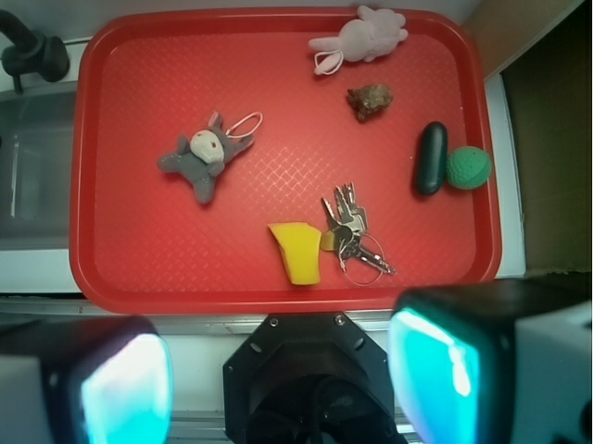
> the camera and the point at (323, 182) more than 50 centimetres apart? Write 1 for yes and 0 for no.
0
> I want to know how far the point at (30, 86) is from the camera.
About 30.0 centimetres.
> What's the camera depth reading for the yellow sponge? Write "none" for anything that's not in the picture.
27.3 centimetres.
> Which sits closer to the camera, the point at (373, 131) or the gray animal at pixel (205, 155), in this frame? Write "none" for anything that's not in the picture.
It's the gray animal at pixel (205, 155).
